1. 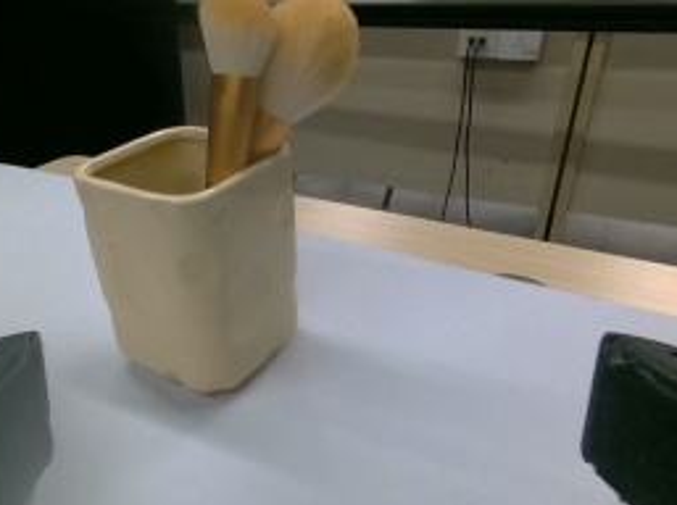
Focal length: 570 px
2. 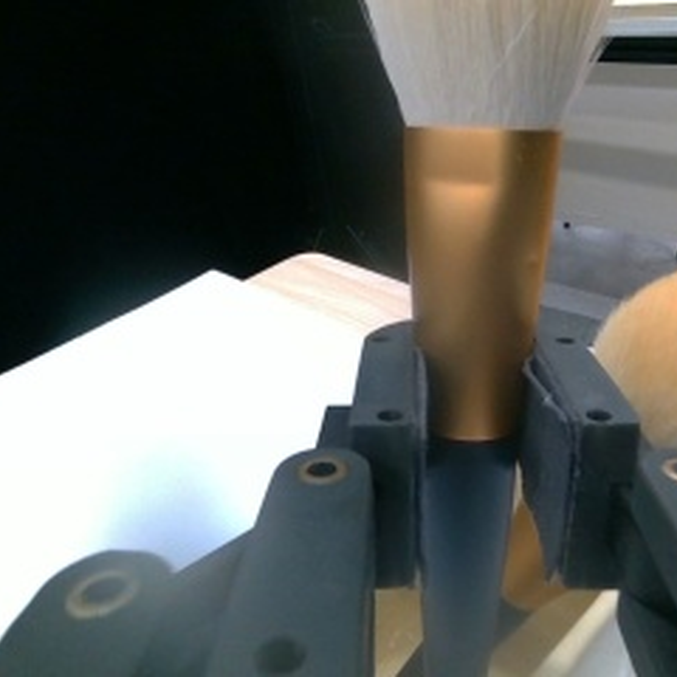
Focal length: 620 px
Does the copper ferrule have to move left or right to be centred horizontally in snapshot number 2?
Left.

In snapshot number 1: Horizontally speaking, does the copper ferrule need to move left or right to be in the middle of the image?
Right.

